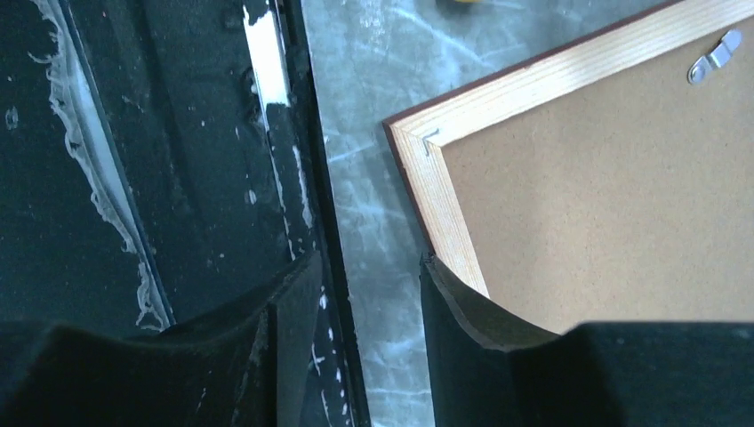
**Measure the sideways offset of the small metal clip located at (718, 57) from the jaws.**
Right by 134 millimeters

**Tell me the along-axis distance from the gripper's tips to the small metal clip located at (718, 57).**
59 millimeters

